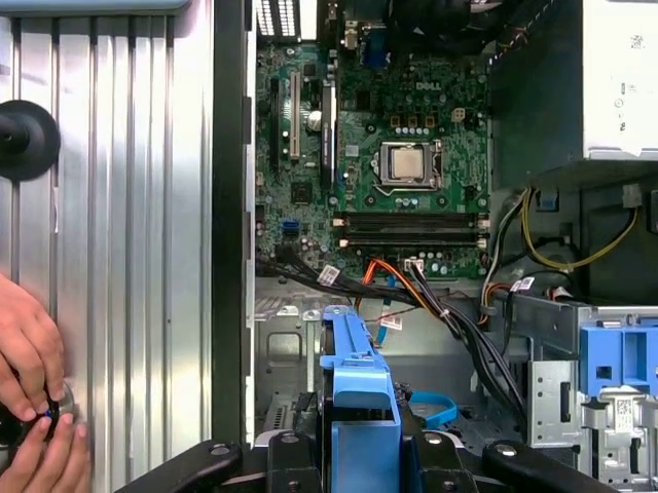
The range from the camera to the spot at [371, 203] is four hundred twenty-one millimetres.
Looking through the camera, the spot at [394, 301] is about three hundred eighty-four millimetres away.
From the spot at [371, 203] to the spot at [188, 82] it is two hundred thirty-five millimetres.
